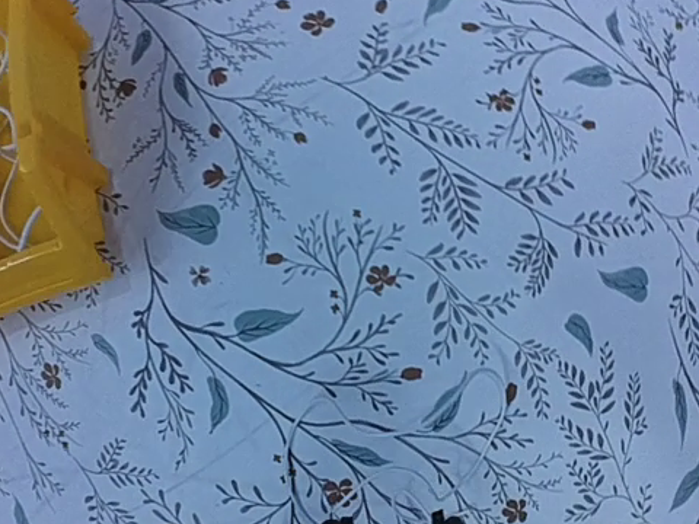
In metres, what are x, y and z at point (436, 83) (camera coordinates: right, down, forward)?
(0.044, -0.093, 0.245)

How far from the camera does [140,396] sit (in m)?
0.228

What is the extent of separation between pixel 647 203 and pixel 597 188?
1.29 inches

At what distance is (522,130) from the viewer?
24.2 centimetres

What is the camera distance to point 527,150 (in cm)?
24.1

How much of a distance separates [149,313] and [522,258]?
0.187 meters

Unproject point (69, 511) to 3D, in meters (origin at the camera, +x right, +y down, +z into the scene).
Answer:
(-0.158, 0.135, 0.221)

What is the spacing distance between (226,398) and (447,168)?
0.511 ft

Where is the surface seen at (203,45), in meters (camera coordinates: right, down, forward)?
(-0.081, -0.119, 0.248)

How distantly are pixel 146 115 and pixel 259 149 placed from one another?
0.068 meters

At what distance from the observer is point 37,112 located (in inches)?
6.62

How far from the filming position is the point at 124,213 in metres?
0.238

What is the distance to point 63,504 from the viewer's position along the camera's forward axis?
0.726 feet

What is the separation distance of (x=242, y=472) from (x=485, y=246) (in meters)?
0.163

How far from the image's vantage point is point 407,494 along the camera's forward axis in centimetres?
22.3

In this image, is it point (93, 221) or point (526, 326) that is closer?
point (93, 221)

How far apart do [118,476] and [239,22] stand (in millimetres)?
251

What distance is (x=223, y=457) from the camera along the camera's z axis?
0.225 m

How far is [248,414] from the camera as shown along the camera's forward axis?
8.95 inches

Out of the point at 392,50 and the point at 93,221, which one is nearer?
the point at 93,221

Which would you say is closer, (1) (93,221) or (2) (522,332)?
(1) (93,221)
